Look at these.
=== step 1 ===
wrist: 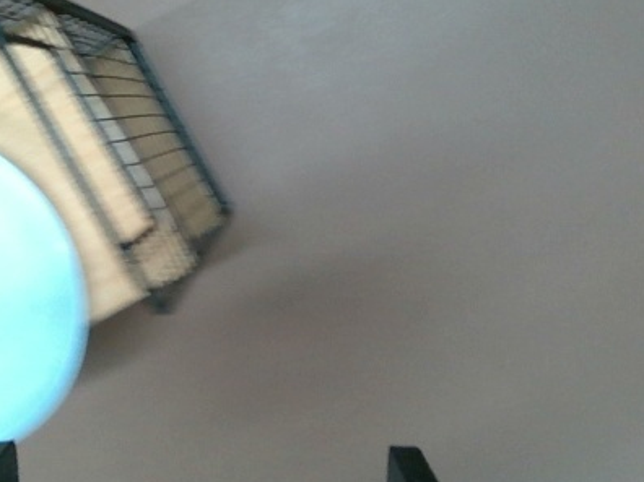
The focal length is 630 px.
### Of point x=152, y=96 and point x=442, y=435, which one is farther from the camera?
Point x=442, y=435.

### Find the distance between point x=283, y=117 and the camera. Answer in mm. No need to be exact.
449 mm.

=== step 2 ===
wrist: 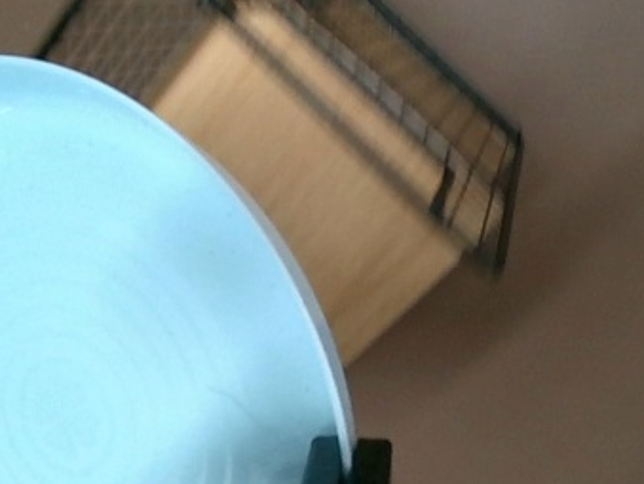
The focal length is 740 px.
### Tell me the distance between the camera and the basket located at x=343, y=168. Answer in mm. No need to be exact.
313 mm.

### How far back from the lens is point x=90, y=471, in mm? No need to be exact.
206 mm.

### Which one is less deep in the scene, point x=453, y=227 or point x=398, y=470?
Point x=453, y=227.

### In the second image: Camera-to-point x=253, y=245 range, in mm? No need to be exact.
168 mm.

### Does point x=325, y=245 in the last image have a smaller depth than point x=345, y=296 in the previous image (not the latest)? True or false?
True.

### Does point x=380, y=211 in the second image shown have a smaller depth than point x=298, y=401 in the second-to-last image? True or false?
True.

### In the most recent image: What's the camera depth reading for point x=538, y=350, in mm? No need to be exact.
487 mm.

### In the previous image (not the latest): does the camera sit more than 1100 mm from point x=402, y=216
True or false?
False.

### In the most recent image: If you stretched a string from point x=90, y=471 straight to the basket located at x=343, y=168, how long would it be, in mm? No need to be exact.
159 mm.

